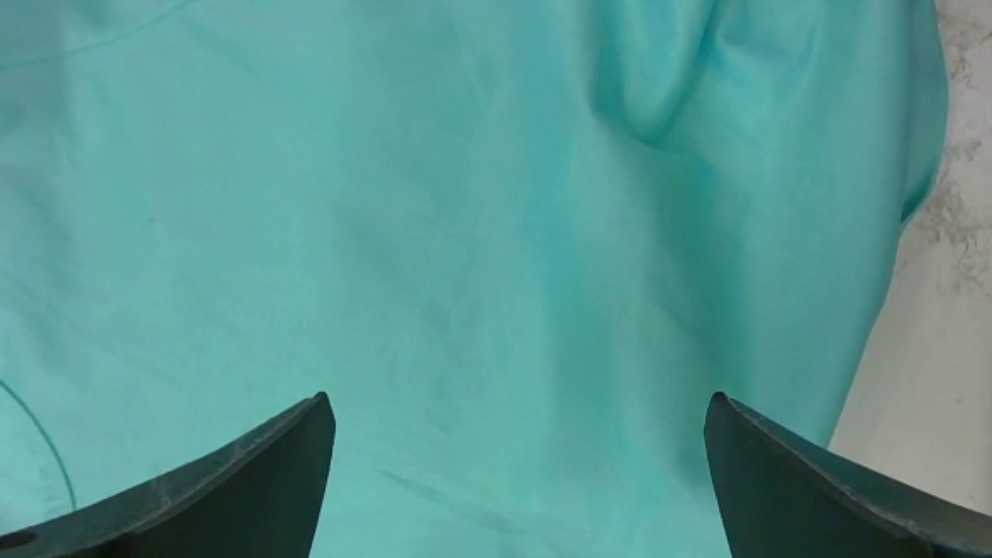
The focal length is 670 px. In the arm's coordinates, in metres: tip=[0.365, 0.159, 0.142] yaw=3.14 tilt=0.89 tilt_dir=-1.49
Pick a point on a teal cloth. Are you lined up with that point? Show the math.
Teal cloth: at (519, 185)
Going straight down, the gripper lands at: (551, 380)
Offset right in the image ≈ -0.012 m
Offset up in the image ≈ 0.080 m
Image right, in the arm's axes = (cos(yaw), sin(yaw)) = (cos(3.14), sin(3.14)) = (-1.000, 0.002)
Image up, in the arm's axes = (-sin(yaw), cos(yaw)) = (-0.002, -1.000)
Move = offset right · image right + offset up · image up = -0.012 · (-1.000, 0.002) + 0.080 · (-0.002, -1.000) = (0.012, -0.080) m
Target = tip + move = (0.365, 0.159) + (0.012, -0.080) = (0.377, 0.079) m
Length of the move = √(0.012² + (-0.080)²) = 0.081 m
Lined up (within 0.02 m)? 0.081 ≥ 0.02, so no
